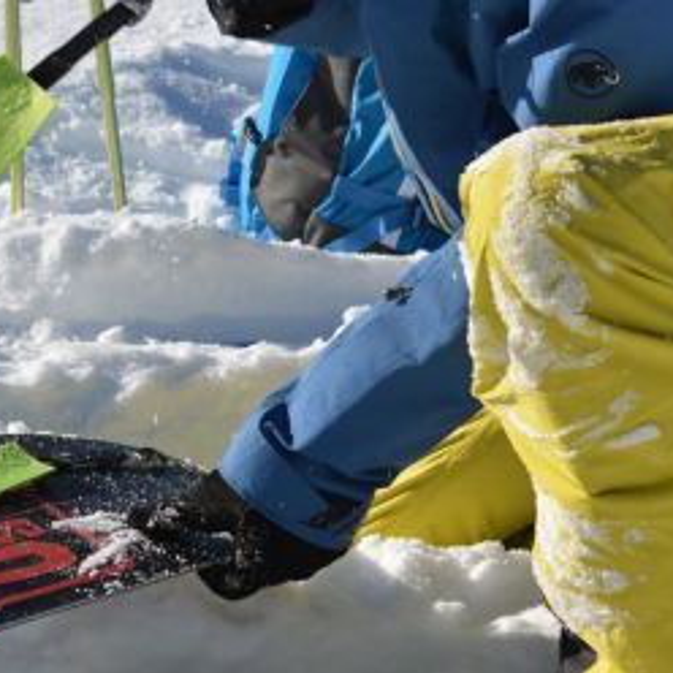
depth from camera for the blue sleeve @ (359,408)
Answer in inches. 99.7 in.
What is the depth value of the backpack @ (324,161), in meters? 4.373 m.
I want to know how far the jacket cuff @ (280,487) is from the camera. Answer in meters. 2.636 m.
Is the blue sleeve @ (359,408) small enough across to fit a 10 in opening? Yep.
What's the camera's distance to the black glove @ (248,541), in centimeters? 266.4 cm.
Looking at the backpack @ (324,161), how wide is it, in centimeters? 29.3 cm.
